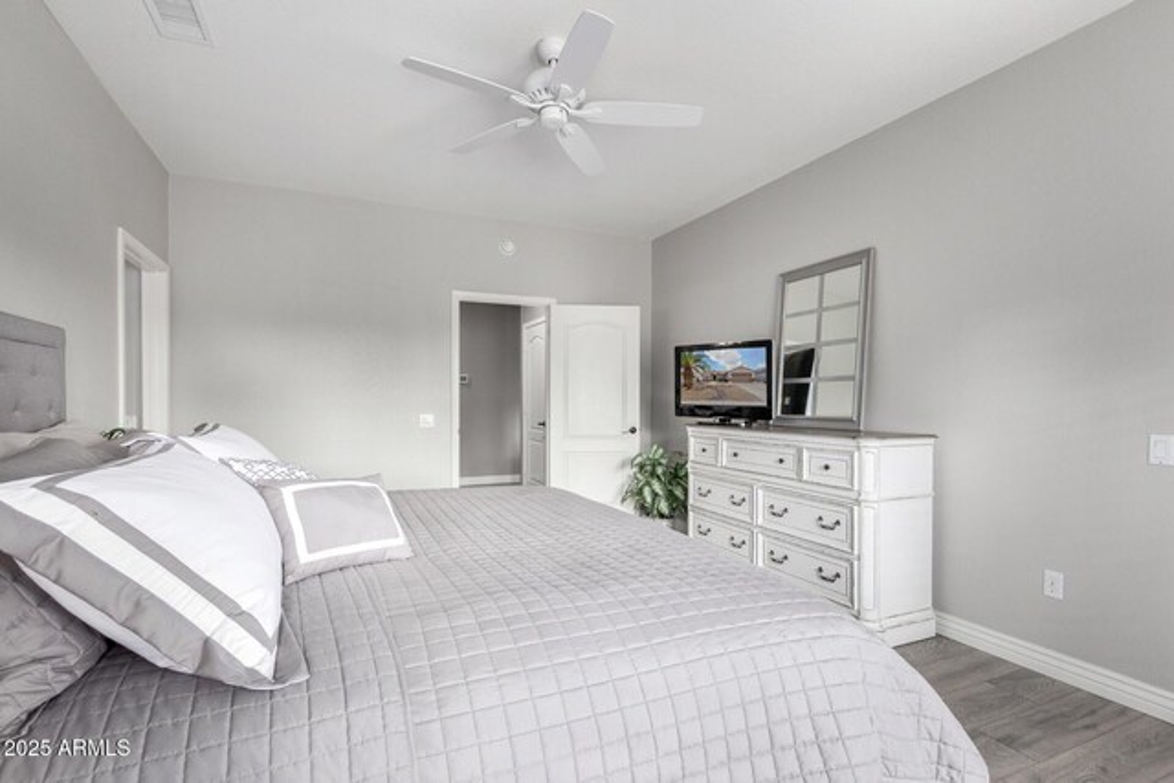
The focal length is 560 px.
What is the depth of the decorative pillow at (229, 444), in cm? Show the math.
Edges: (179, 437), (279, 460)
Physical size ≈ 34.3 cm
Apparent size = √((279 - 179)² + (460 - 437)²) = 103 px
Depth = focal length × physical size / apparent size = 560 × 34.3 / 103 = 186.5 cm
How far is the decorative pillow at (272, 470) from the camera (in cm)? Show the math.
Edges: (230, 469), (314, 475)
Physical size ≈ 26.4 cm
Apparent size = √((314 - 230)² + (475 - 469)²) = 84 px
Depth = focal length × physical size / apparent size = 560 × 26.4 / 84 = 176.0 cm
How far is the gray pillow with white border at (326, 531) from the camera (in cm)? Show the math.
Edges: (279, 534), (395, 509)
Physical size ≈ 30.3 cm
Apparent size = √((395 - 279)² + (534 - 509)²) = 119 px
Depth = focal length × physical size / apparent size = 560 × 30.3 / 119 = 142.6 cm
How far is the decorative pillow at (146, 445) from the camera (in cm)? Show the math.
Edges: (110, 442), (176, 442)
Physical size ≈ 16.1 cm
Apparent size = 176 - 110 = 66 px
Depth = focal length × physical size / apparent size = 560 × 16.1 / 66 = 136.6 cm
